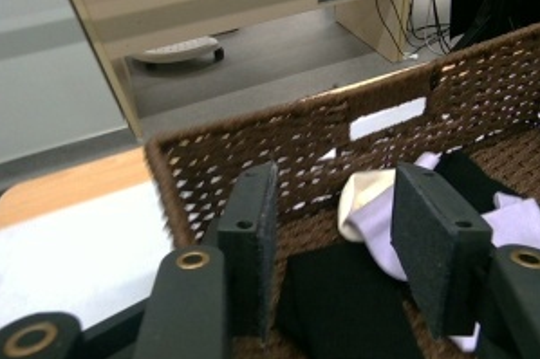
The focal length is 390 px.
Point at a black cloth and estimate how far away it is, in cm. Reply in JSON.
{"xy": [340, 316], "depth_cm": 26.2}
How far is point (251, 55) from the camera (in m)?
1.993
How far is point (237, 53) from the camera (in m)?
2.018
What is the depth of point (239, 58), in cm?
197.0
